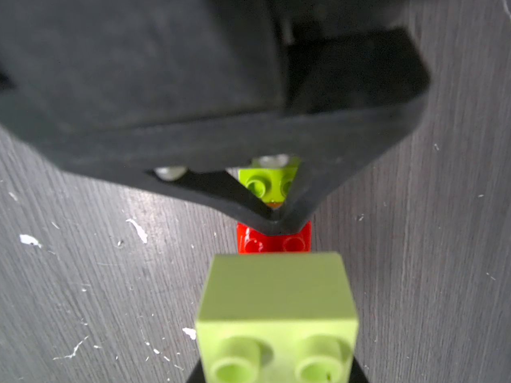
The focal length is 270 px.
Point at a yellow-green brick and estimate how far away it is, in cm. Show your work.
Location: (276, 326)
Endpoints: (197, 339), (355, 339)
Size in pixels = 355 - 197 = 158 px
Actual size ≈ 3.2 cm
Distance = focal length · actual size / size in pixels = 270 · 3.2 / 158 = 5.5 cm
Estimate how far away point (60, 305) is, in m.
0.168
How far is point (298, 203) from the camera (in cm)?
8.2
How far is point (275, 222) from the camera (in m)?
0.099
